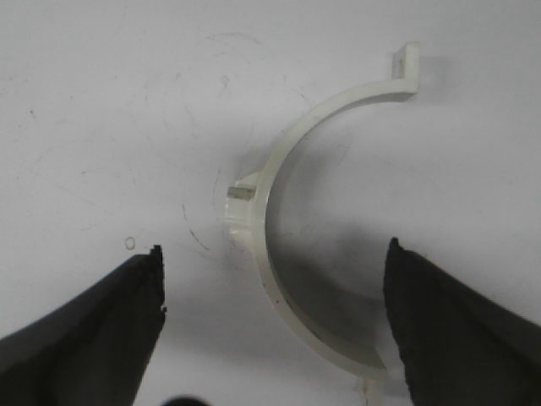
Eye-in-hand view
Measured in 3D, the distance from the spot at pixel 291,98 to the spot at pixel 46,13 is 5 inches.
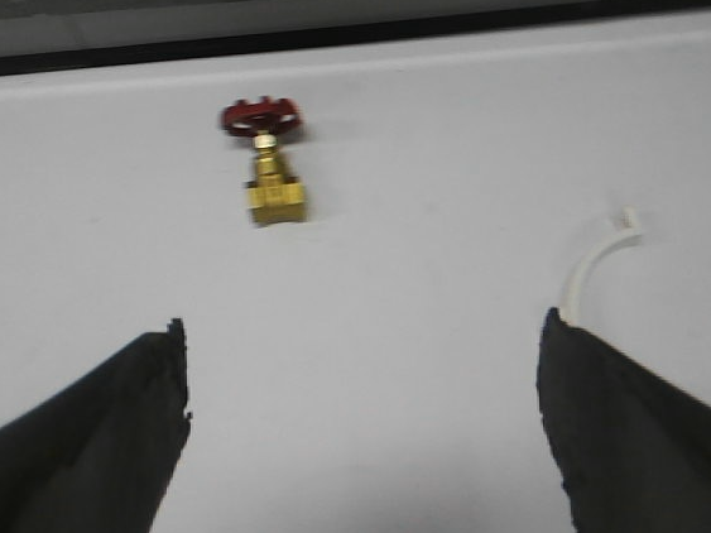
Measured in 3D, the distance from the spot at pixel 315,209 to the spot at pixel 144,159 is 5 inches.
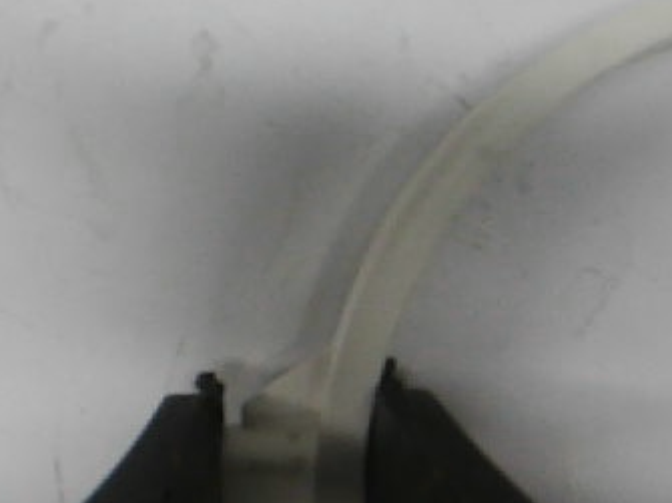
Measured in 3D, the distance from the spot at pixel 45,291 to the spot at pixel 217,203 is 1 inch.
